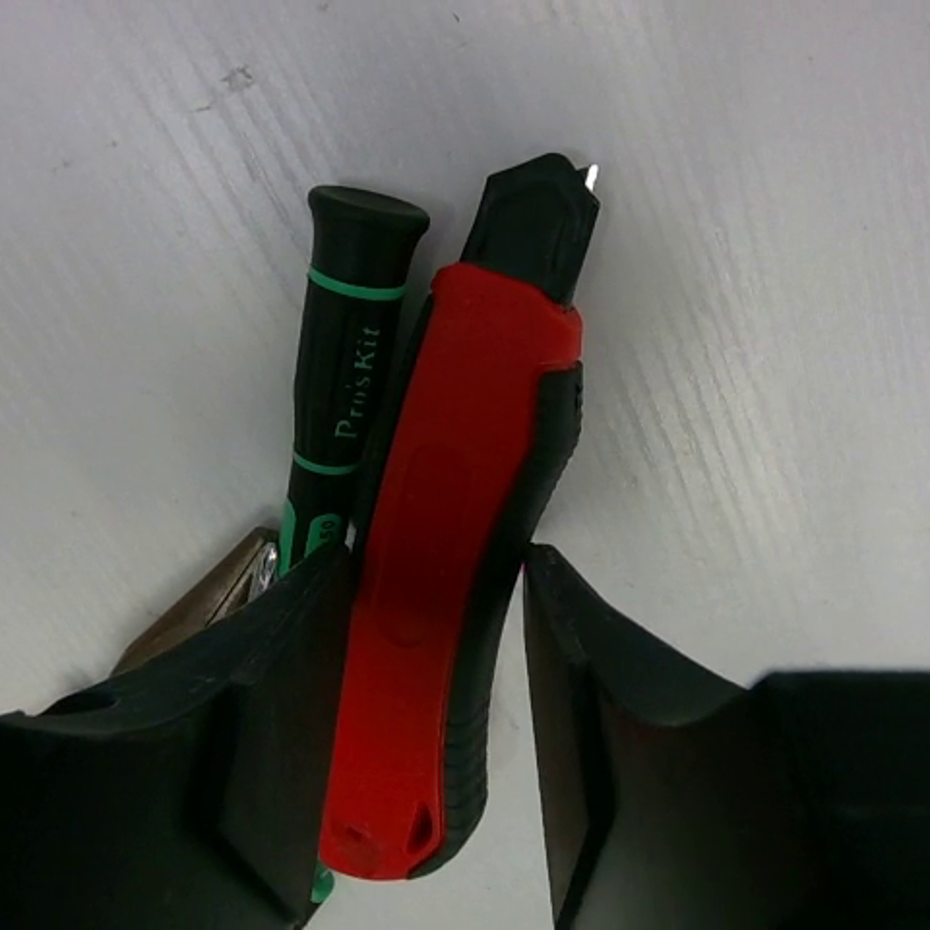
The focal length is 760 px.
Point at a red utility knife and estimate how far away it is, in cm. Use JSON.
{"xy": [487, 431], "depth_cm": 13.2}
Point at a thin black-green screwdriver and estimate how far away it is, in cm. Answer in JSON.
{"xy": [367, 233], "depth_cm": 12.0}
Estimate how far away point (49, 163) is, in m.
0.13
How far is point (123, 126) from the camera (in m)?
0.13
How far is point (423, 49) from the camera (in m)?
0.12
